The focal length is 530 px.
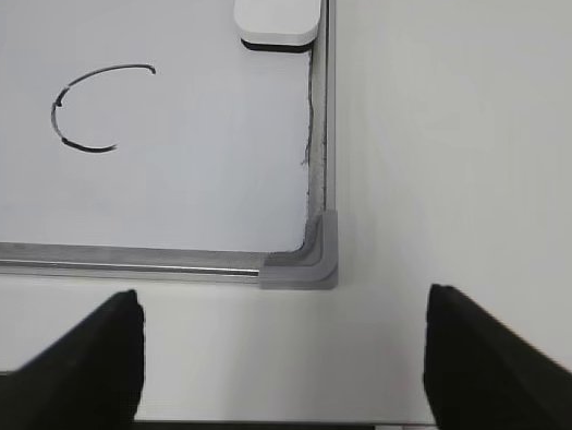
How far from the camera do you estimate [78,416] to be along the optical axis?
8.6 centimetres

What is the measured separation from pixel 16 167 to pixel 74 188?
0.144 feet

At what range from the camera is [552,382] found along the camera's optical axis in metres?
0.08

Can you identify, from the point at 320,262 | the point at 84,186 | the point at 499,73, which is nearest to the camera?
the point at 320,262

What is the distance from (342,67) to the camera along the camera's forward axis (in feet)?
1.30

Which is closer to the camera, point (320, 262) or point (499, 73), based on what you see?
point (320, 262)

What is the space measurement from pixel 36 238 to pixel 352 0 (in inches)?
11.43

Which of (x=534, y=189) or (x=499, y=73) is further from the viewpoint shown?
(x=499, y=73)

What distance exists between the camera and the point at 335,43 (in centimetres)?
40.1

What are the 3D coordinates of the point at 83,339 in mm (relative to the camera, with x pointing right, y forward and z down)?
(-35, 94, 22)

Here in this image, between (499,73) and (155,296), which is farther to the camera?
(499,73)

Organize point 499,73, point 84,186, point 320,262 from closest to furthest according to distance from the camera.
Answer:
point 320,262 < point 84,186 < point 499,73

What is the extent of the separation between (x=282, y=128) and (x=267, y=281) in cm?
11.0

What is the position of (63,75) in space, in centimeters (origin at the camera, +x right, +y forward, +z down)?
(-16.0, 38.9, -10.0)

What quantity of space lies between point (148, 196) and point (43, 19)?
18.0 cm

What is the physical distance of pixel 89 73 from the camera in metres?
0.39

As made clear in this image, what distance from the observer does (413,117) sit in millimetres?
377

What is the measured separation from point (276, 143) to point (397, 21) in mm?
146

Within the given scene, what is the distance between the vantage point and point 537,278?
0.33 m

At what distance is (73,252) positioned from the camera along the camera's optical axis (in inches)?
13.01

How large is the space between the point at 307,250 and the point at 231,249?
0.05 metres

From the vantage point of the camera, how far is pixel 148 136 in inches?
14.40

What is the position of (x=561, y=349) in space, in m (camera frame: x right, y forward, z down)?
(0.158, 0.309, 0.077)
